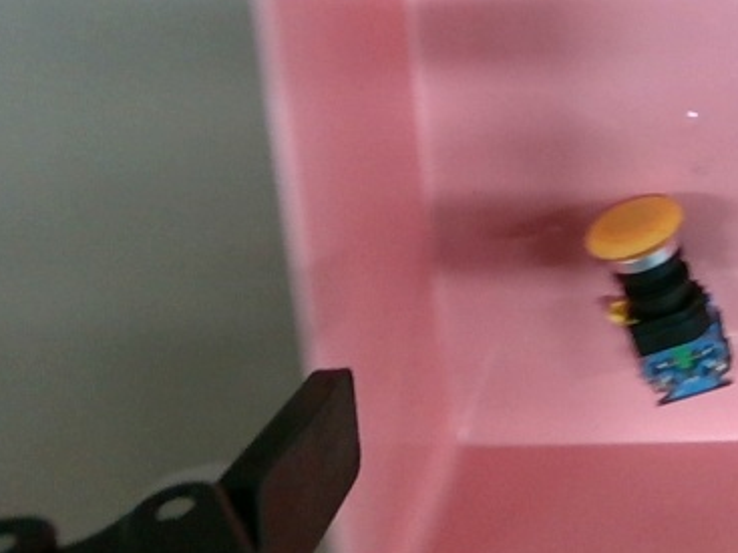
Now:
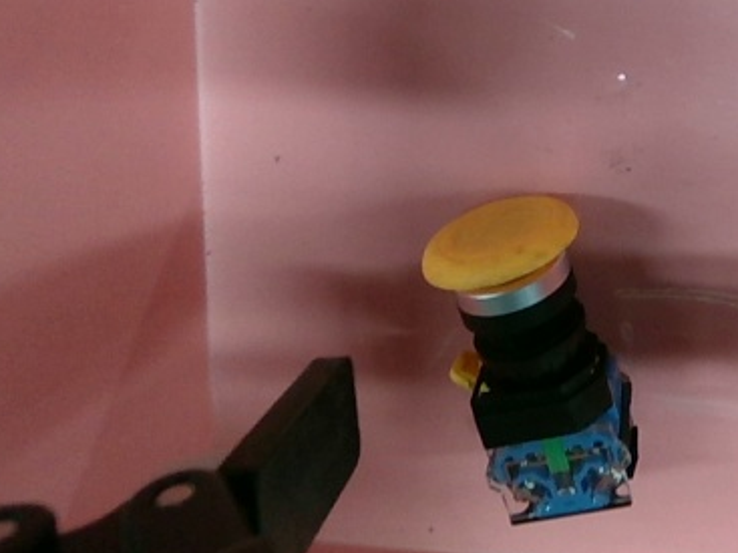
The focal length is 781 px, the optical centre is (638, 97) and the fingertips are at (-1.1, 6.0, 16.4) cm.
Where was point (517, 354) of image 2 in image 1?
[652, 296]
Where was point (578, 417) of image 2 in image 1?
[692, 332]
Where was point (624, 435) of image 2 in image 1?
[722, 341]
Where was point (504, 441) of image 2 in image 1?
[650, 351]
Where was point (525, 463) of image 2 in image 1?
[664, 364]
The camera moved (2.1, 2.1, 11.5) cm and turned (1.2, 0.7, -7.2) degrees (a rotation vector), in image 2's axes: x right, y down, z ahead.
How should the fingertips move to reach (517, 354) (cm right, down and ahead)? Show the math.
Same point in image 1: (652, 296)
Lens distortion: small
Corrected for the turn = (652, 296) rotated by (-1.2, -0.7, 7.2) degrees = (616, 313)
Shift in x = 616 − 517 = 99 px
Pixels from centre = 616 − 638 = -22 px
Depth = (focal length × move right − pixels from centre × move ahead) / shift = (781 × 2.1 − (-22) × 11.5) / 99 = (1640.1 − (-253)) / 99 = 1893.1 / 99 = 19.1 cm
Right of the camera = (x − centre x) × depth / focal length = (517 − 638) × 19.1 / 781 = -3.0 cm
Down from the camera = (y − centre y) × depth / focal length = (354 − 97) × 19.1 / 781 = 6.3 cm
Offset = (right, down, depth) − fingertips = (-3.0, 6.3, 19.1) − (-1.1, 6.0, 16.4) = (-1.9, 0.3, 2.7) cm
If I closed now, would that point be between the fingertips? no
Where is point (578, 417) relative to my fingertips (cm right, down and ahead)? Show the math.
Same point in image 1: (692, 332)
Lens distortion: small
Corrected for the turn = (692, 332) rotated by (-1.2, -0.7, 7.2) degrees = (652, 354)
Shift in x = 652 − 578 = 74 px
Pixels from centre = 652 − 638 = 14 px
Depth = (focal length × move right − pixels from centre × move ahead) / shift = (781 × 2.1 − 14 × 11.5) / 74 = (1640.1 − 161) / 74 = 1479.1 / 74 = 20.0 cm
Right of the camera = (x − centre x) × depth / focal length = (578 − 638) × 20.0 / 781 = -1.5 cm
Down from the camera = (y − centre y) × depth / focal length = (417 − 97) × 20.0 / 781 = 8.2 cm
Offset = (right, down, depth) − fingertips = (-1.5, 8.2, 20.0) − (-1.1, 6.0, 16.4) = (-0.4, 2.2, 3.6) cm
If I closed now, would that point be between the fingertips? no
